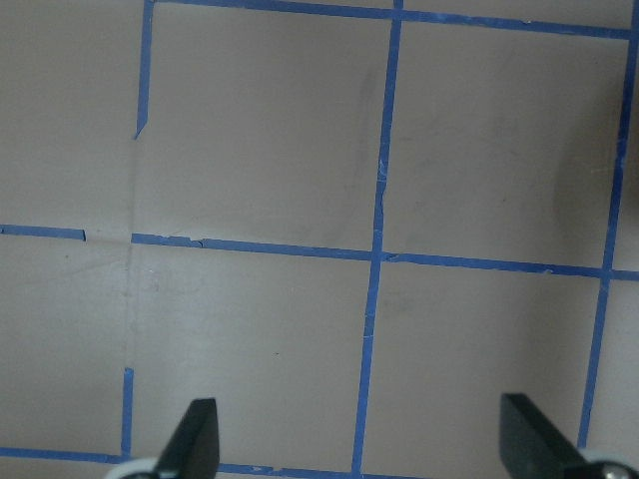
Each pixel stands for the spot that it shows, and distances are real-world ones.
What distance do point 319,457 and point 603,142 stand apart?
433 mm

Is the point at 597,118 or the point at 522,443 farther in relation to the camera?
the point at 597,118

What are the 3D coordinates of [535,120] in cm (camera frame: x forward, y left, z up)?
(45.8, -21.1, 11.8)

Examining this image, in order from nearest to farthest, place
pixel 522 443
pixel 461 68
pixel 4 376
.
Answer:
pixel 522 443 → pixel 461 68 → pixel 4 376

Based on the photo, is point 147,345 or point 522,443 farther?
point 147,345

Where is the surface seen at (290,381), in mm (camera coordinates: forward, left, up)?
(482, 33, -148)

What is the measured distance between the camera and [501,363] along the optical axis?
1.576 ft

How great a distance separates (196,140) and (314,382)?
0.274 meters

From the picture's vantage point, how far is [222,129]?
1.506 feet

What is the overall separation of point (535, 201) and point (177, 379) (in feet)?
1.342

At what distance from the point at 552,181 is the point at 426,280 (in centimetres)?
16.0

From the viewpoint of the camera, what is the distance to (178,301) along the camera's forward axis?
475mm

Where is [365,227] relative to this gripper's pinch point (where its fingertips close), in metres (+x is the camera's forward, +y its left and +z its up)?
(0.308, -0.033, 0.070)

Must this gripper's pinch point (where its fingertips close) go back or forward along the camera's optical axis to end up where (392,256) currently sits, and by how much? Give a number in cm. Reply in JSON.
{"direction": "forward", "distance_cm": 31.1}

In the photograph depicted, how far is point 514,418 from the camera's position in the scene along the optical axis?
134mm

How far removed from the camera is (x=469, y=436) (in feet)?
1.599

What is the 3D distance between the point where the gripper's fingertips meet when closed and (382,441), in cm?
36.6

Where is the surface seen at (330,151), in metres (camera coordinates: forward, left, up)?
(0.461, -0.009, 0.088)

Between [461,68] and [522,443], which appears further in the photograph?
[461,68]

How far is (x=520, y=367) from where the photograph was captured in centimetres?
48.1

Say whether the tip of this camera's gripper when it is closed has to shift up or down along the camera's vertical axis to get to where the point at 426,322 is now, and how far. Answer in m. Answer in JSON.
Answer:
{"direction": "down", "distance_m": 0.028}

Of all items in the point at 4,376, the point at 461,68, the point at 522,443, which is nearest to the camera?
the point at 522,443

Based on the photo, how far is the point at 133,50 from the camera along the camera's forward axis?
0.452 metres

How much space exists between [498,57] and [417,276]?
0.230 metres

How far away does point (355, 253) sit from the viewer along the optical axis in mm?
471

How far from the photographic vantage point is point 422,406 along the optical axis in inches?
19.07

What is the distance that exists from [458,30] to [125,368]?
18.82 inches
